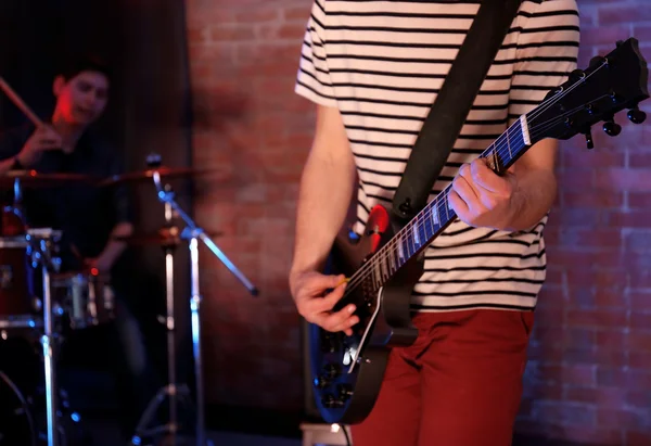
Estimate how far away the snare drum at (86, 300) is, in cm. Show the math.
Edge pixels: (53, 300), (114, 300)
Physical span ≈ 24.3 cm
Span in the image = 114 - 53 = 61 px
Focal length ≈ 900 px
Distance from the camera = focal length * physical span / span in the image = 900 * 24.3 / 61 = 358.5 cm
